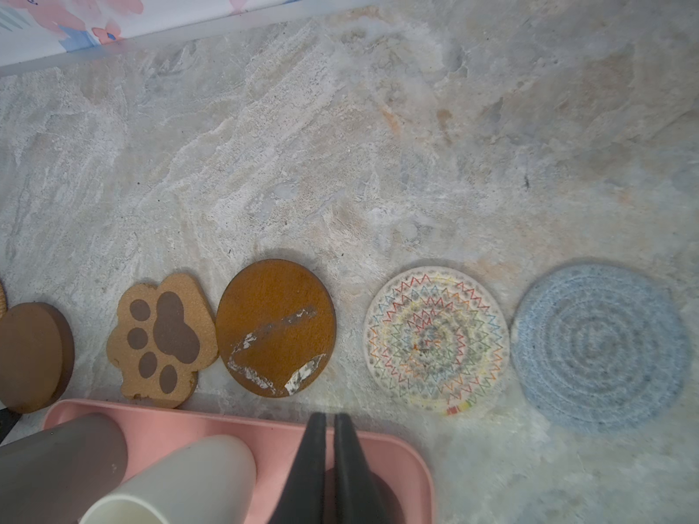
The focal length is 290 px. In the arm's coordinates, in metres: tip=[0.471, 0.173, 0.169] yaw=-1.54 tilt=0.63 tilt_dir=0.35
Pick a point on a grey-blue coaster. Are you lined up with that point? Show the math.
Grey-blue coaster: pixel (600, 343)
Where the gripper would land if lowered straight down: (376, 353)
Gap right in the picture ≈ 0.158 m
Gap up in the picture ≈ 0.013 m
Picture right, in the arm's axes = (cos(yaw), sin(yaw)) = (cos(-1.54), sin(-1.54)) = (0.031, -1.000)
Picture up, in the arm's axes = (-sin(yaw), cos(yaw)) = (1.000, 0.031)
Move = gap right × picture right + gap up × picture up = 0.158 × (0.031, -1.000) + 0.013 × (1.000, 0.031) = (0.018, -0.158) m
Goal = tip + move = (0.471, 0.173) + (0.018, -0.158) = (0.489, 0.015) m
Length of the move = √(0.018² + (-0.158)²) = 0.159 m
Lined up (within 0.02 m)? 0.159 ≥ 0.02, so no
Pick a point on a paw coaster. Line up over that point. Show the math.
Paw coaster: pixel (160, 343)
Where the gripper would land if lowered straight down: (376, 353)
Gap right in the picture ≈ -0.207 m
Gap up in the picture ≈ 0.001 m
Picture right, in the arm's axes = (cos(yaw), sin(yaw)) = (cos(-1.54), sin(-1.54)) = (0.031, -1.000)
Picture up, in the arm's axes = (-sin(yaw), cos(yaw)) = (1.000, 0.031)
Move = gap right × picture right + gap up × picture up = -0.207 × (0.031, -1.000) + 0.001 × (1.000, 0.031) = (-0.005, 0.207) m
Goal = tip + move = (0.471, 0.173) + (-0.005, 0.207) = (0.466, 0.380) m
Length of the move = √((-0.005)² + 0.207²) = 0.207 m
Lined up before the move (within 0.02 m)? 0.207 ≥ 0.02, so no
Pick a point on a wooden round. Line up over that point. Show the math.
Wooden round: pixel (277, 322)
Where the gripper would land if lowered straight down: (376, 353)
Gap right in the picture ≈ -0.084 m
Gap up in the picture ≈ 0.022 m
Picture right, in the arm's axes = (cos(yaw), sin(yaw)) = (cos(-1.54), sin(-1.54)) = (0.031, -1.000)
Picture up, in the arm's axes = (-sin(yaw), cos(yaw)) = (1.000, 0.031)
Move = gap right × picture right + gap up × picture up = -0.084 × (0.031, -1.000) + 0.022 × (1.000, 0.031) = (0.019, 0.085) m
Goal = tip + move = (0.471, 0.173) + (0.019, 0.085) = (0.490, 0.258) m
Length of the move = √(0.019² + 0.085²) = 0.087 m
Lined up before the move (within 0.02 m)? 0.087 ≥ 0.02, so no
